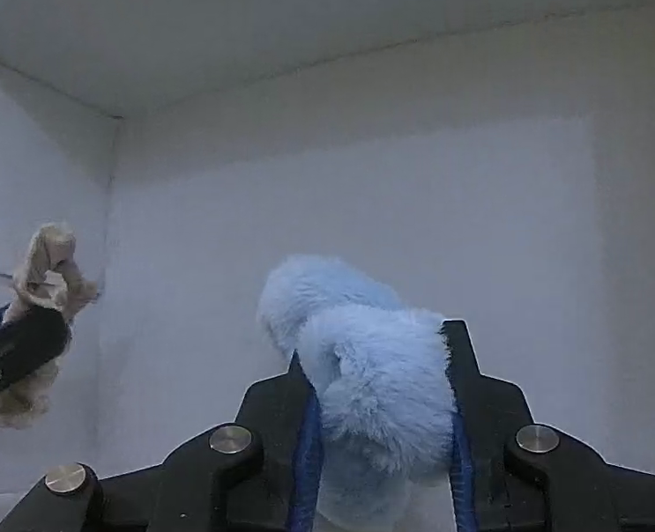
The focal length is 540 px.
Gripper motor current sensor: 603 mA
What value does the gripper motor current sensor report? 603 mA
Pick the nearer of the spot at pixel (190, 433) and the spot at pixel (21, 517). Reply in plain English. The spot at pixel (21, 517), I think.
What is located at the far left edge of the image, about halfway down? A beige, fabric-like object beside a black part
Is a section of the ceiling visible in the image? Yes, it is visible.
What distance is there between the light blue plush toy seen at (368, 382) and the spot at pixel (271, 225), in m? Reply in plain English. Approximately 0.153 meters.
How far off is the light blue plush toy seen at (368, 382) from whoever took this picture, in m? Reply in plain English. 0.093 meters from the camera.
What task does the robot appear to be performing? The robot appears to be gripping and holding up a soft, fluffy item.
